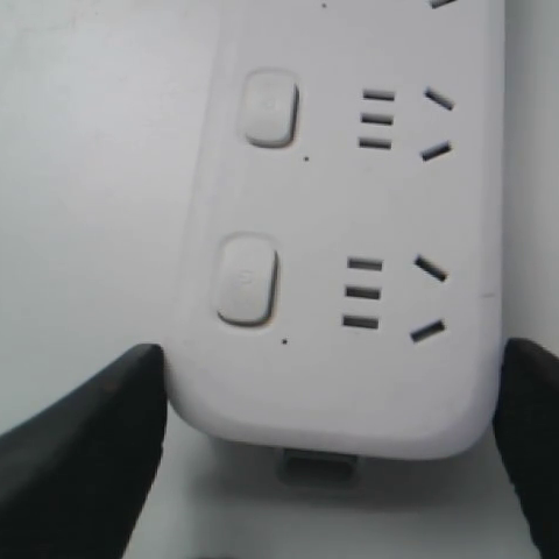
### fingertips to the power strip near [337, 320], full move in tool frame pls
0.0 inches right, 1.0 inches up, 0.3 inches back

